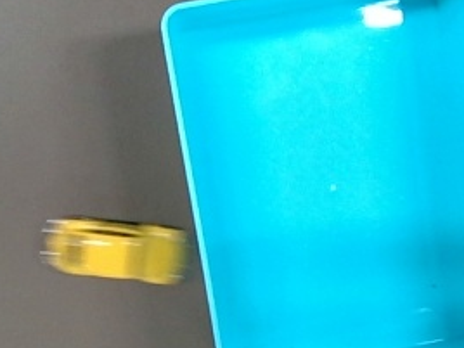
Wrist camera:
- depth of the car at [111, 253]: 0.53 m
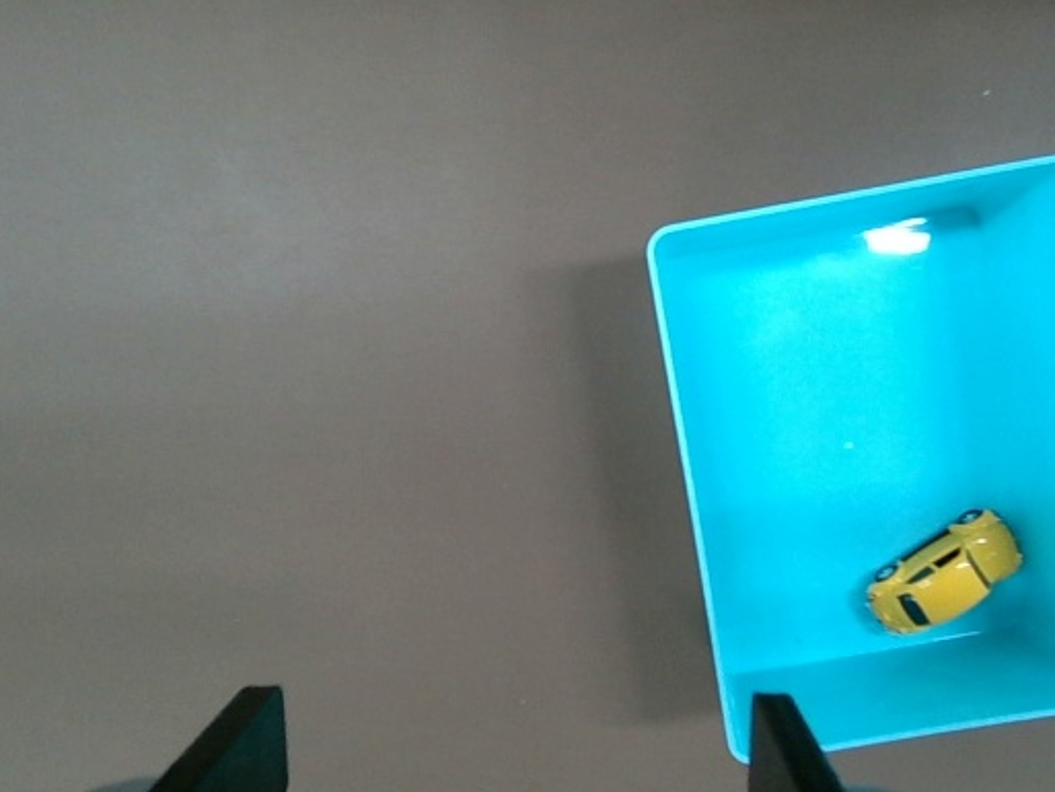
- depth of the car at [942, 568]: 0.52 m
